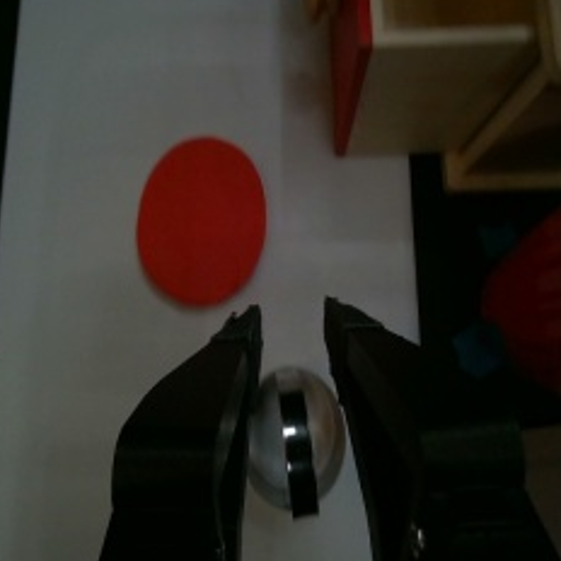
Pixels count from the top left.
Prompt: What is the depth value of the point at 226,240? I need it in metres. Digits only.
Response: 0.255

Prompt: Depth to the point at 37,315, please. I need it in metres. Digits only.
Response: 0.251

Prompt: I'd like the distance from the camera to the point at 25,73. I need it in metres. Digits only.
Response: 0.274

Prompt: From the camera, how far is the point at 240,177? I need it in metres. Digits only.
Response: 0.262

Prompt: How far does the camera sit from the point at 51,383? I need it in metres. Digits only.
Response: 0.246

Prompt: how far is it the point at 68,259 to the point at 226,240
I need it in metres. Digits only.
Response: 0.110

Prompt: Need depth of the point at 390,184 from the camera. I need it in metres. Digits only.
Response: 0.268

